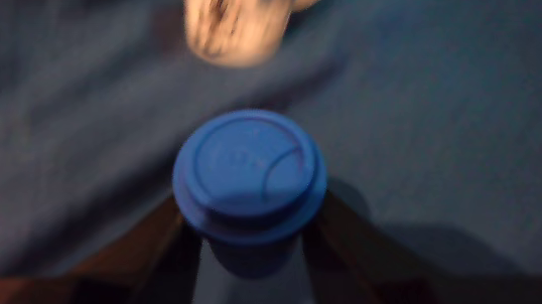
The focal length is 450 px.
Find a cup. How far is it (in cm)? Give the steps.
Position in the image: (249, 181)
Endpoints: (203, 124), (296, 238)
Size in the image = √((296 − 203)² + (238 − 124)²) = 147 px
Actual size ≈ 3.3 cm
Distance = focal length × actual size / size in the image = 450 × 3.3 / 147 = 10.1 cm
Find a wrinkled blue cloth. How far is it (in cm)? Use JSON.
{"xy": [58, 91], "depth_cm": 25.1}
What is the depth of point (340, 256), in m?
0.086
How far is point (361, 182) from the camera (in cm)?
23.1
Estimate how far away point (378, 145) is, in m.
0.252
